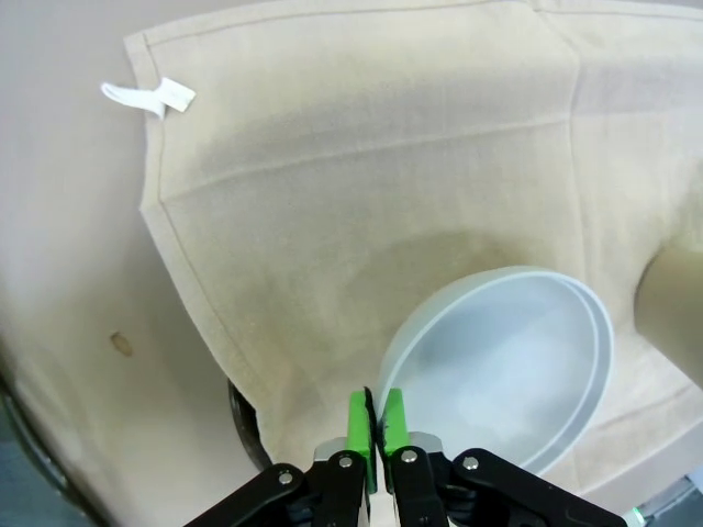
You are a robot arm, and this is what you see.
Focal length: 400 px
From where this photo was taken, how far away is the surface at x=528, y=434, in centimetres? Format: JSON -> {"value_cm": 17.1}
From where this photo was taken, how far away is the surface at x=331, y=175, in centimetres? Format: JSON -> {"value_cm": 16.8}
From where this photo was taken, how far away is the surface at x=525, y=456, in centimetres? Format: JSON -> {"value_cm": 17.0}
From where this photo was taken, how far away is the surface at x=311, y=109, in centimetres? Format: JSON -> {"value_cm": 15.5}
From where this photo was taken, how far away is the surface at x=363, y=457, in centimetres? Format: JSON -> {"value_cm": 10.4}
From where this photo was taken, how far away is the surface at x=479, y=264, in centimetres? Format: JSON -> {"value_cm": 19.7}
